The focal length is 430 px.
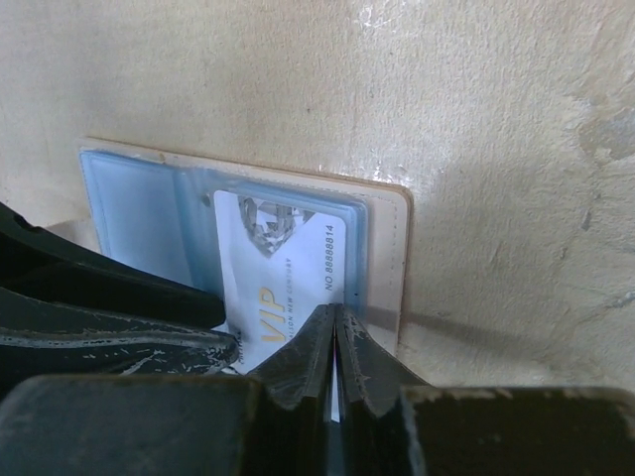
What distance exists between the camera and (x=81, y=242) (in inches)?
9.12

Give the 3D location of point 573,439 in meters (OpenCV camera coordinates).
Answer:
(0.018, 0.014, 0.029)

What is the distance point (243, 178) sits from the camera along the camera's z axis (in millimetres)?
159

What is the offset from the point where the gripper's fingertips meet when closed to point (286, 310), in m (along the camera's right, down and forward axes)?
(-0.017, -0.001, 0.017)

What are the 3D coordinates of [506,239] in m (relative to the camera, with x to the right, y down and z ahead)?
(0.054, 0.000, 0.120)

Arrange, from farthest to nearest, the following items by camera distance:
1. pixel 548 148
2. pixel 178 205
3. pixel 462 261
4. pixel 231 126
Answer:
pixel 178 205, pixel 231 126, pixel 462 261, pixel 548 148

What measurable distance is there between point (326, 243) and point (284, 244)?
0.68 inches

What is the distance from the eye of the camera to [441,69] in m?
0.110

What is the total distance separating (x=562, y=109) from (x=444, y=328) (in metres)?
0.077

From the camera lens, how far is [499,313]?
0.130 m

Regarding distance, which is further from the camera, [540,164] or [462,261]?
[462,261]

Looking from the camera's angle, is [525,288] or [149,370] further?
[149,370]

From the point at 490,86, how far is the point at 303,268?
0.271 ft

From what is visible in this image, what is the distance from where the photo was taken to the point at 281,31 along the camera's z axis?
12.9 cm

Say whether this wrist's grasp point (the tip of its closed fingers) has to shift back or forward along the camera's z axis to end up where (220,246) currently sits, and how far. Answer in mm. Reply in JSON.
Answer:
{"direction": "forward", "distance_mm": 22}

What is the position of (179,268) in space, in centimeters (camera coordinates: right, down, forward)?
(-6.1, 1.3, 19.4)

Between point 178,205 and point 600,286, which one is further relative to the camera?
point 178,205

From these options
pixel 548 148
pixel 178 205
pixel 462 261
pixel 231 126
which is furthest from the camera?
pixel 178 205

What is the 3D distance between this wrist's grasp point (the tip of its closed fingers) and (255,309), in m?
0.039

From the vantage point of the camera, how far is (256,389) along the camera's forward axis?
1.35 inches

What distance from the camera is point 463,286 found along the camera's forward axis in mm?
133

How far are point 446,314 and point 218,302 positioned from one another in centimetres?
9.5

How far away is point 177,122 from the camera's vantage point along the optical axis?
0.167 meters

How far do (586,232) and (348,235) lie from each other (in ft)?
0.221

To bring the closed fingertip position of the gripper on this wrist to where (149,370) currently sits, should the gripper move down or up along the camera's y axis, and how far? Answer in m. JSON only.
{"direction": "down", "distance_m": 0.019}

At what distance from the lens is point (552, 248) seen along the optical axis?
0.374 feet

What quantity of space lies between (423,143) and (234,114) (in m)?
0.068
